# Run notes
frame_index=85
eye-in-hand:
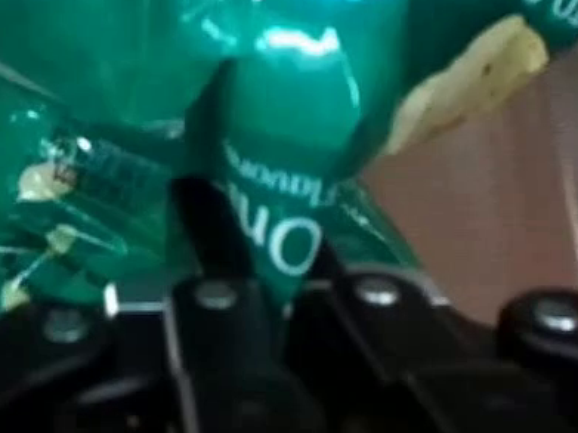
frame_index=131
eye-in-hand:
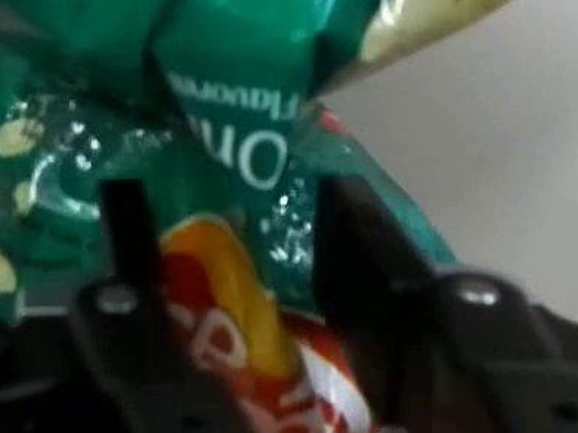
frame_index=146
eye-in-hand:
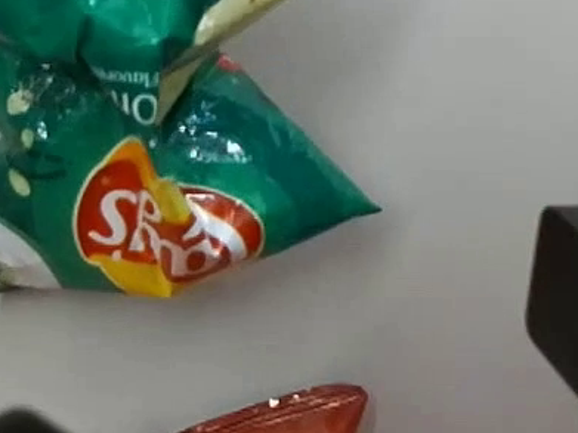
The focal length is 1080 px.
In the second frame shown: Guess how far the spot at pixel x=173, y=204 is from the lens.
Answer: 6.7 inches
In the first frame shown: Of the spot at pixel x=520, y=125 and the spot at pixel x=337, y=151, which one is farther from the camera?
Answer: The spot at pixel x=520, y=125
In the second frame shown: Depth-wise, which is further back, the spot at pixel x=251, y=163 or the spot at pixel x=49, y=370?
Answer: The spot at pixel x=251, y=163
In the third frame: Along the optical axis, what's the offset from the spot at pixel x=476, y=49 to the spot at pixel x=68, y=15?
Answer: -4.3 inches
